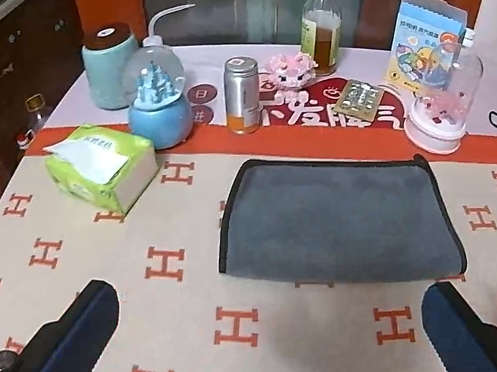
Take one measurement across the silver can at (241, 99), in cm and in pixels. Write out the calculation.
Actual size: about 11.9 cm
Opposite edges: (239, 56), (244, 133)
Apparent size = sqrt((244 - 239)^2 + (133 - 56)^2) = 77 px
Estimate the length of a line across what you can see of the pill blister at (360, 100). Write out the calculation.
Actual size: about 7.4 cm
Opposite edges: (340, 94), (379, 106)
Apparent size = sqrt((379 - 340)^2 + (106 - 94)^2) = 41 px
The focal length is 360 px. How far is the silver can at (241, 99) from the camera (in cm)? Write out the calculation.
Distance from the camera = focal length * actual size / apparent size = 360 * 11.9 / 77 = 55.6 cm
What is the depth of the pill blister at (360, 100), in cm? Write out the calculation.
Distance from the camera = focal length * actual size / apparent size = 360 * 7.4 / 41 = 65.0 cm
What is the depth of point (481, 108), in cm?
64.3
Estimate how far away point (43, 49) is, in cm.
149.8
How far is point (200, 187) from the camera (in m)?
0.496
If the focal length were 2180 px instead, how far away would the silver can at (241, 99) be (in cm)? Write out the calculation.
Distance from the camera = focal length * actual size / apparent size = 2180 * 11.9 / 77 = 336.9 cm
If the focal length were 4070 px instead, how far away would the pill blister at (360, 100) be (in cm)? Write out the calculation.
Distance from the camera = focal length * actual size / apparent size = 4070 * 7.4 / 41 = 734.6 cm
